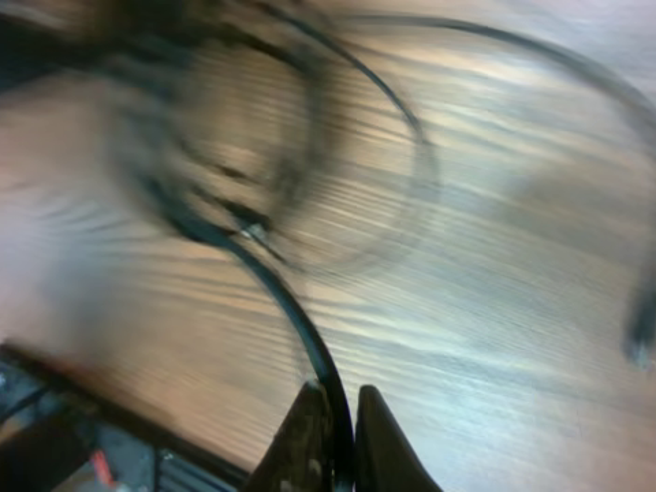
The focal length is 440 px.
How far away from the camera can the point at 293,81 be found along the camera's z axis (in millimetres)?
281

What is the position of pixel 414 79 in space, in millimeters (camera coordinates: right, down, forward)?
(50, -94, 248)

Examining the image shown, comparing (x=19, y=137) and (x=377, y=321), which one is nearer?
(x=377, y=321)

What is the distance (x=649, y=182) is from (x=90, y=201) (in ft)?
1.347

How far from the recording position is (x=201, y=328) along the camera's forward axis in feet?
1.244

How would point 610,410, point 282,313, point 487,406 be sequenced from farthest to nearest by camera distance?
point 282,313 → point 487,406 → point 610,410

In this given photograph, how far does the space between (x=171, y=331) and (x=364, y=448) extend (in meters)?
0.361

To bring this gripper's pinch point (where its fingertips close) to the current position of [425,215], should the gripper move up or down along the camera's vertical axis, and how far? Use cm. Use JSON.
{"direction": "up", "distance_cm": 5.3}

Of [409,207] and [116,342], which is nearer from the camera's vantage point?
[409,207]

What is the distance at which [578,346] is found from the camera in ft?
0.816

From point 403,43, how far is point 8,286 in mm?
480

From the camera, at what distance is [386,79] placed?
0.839ft

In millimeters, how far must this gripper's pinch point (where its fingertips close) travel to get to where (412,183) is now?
191

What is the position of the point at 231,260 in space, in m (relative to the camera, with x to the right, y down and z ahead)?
(-0.073, 0.011, 0.344)

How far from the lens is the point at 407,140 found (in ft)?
0.852

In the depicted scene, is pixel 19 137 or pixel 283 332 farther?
pixel 19 137

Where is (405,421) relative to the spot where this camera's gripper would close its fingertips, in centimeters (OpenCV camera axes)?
(5.1, 9.2, 22.2)

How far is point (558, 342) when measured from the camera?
254 mm

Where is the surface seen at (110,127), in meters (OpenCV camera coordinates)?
(-0.173, -0.094, 0.362)

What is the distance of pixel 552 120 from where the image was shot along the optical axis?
224 mm

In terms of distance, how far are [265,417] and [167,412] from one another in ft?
0.380

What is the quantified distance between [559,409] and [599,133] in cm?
16.5

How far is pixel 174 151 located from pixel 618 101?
289 mm

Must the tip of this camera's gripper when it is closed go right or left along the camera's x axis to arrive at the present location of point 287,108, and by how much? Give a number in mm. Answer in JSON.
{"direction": "left", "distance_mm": 31}

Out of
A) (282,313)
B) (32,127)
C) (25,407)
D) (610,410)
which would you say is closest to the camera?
(610,410)

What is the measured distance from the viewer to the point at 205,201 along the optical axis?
0.339m

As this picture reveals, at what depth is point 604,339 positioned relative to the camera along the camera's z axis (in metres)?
0.242
